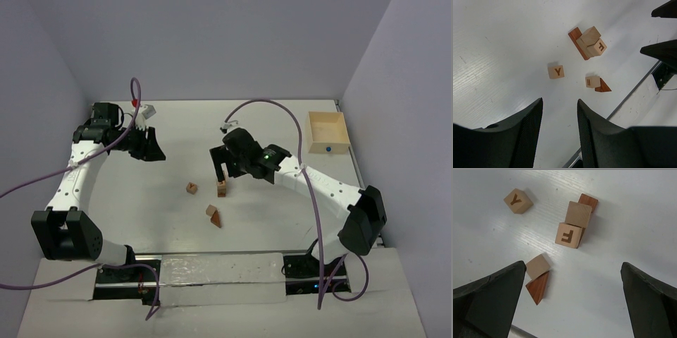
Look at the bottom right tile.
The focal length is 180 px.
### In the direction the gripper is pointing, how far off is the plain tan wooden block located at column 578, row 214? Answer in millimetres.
103 mm

